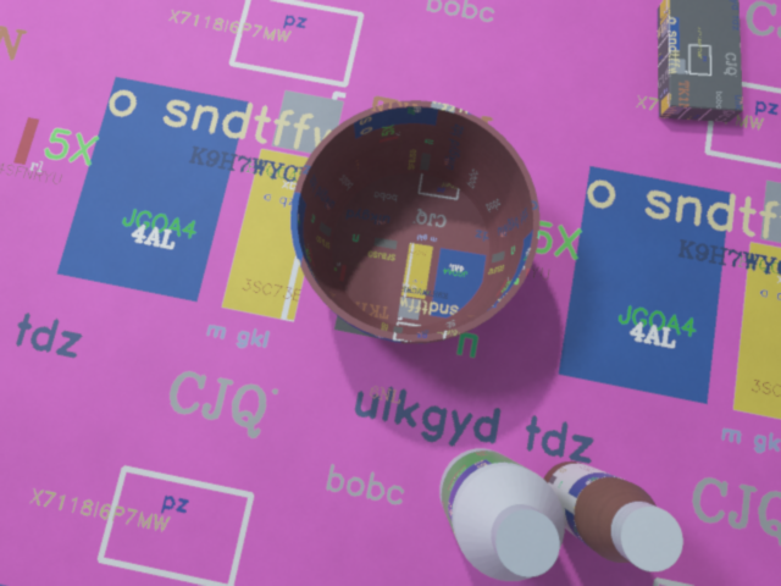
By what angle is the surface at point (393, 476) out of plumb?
90°
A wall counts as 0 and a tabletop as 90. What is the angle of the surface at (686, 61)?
90°
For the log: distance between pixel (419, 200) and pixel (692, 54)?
23.6 centimeters
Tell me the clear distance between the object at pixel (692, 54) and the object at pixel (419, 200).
15.0 centimeters
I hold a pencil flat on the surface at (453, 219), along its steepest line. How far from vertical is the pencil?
90°
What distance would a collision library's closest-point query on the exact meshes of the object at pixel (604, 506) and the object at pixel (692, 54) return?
27.1 centimeters
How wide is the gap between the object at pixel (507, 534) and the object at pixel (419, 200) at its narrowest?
7.6 centimeters
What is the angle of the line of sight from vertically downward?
9°
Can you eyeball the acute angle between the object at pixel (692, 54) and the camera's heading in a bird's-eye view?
4°
